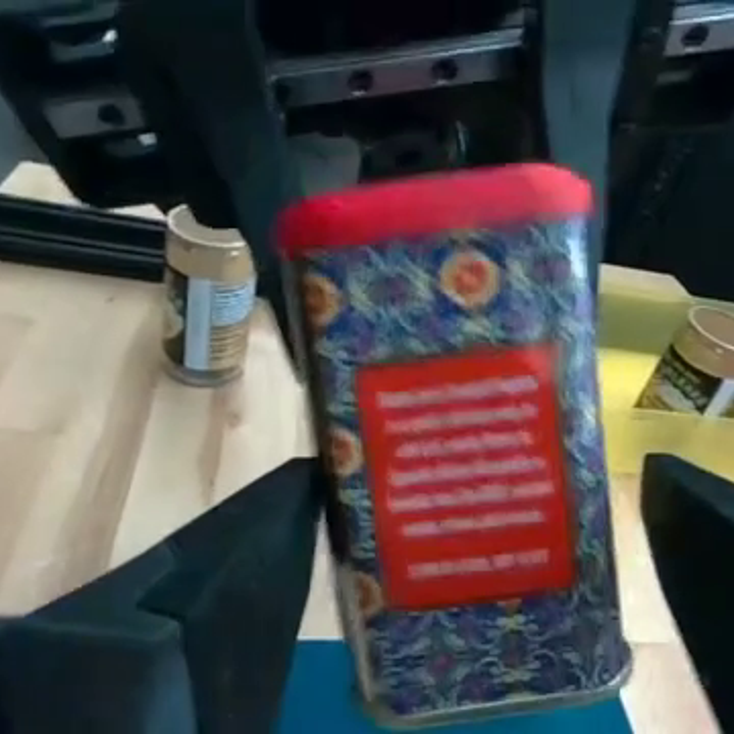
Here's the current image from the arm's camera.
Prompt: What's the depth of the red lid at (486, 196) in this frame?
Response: The depth at the red lid at (486, 196) is 3.7 inches.

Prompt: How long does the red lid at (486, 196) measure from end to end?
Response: Based on the photo, the length of the red lid at (486, 196) is estimated at 1.8 inches.

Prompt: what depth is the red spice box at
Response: In camera coordinates, the red spice box has a depth of 3.7 inches.

